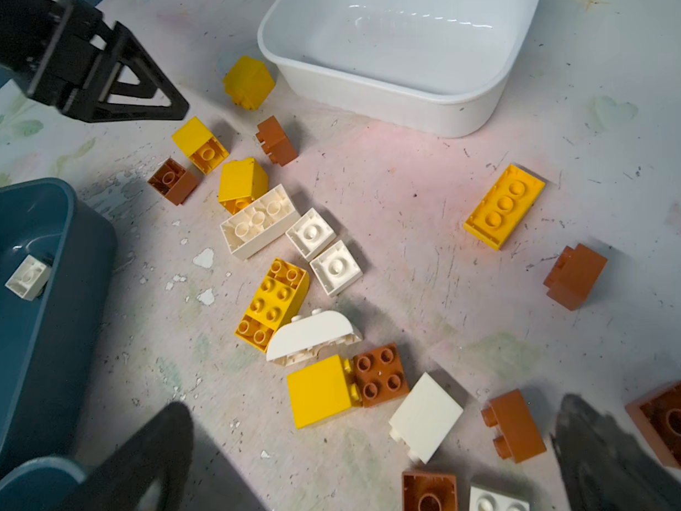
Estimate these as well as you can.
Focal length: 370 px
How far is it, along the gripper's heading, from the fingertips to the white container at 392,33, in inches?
15.5 inches
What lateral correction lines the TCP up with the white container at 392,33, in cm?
right: 3.5 centimeters
